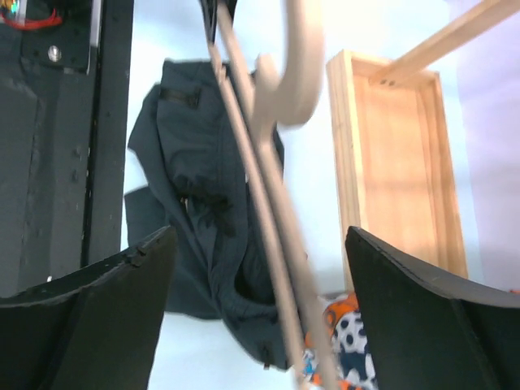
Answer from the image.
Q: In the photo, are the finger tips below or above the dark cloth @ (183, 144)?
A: The finger tips appear below the dark cloth @ (183, 144) in the photo.
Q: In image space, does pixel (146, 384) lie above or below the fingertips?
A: In the picture, pixel (146, 384) is below the fingertips.
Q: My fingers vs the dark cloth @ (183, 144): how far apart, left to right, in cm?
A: Estimate: 10.0 centimeters left.
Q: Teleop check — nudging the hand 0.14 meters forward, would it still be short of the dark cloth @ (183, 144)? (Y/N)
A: Y.
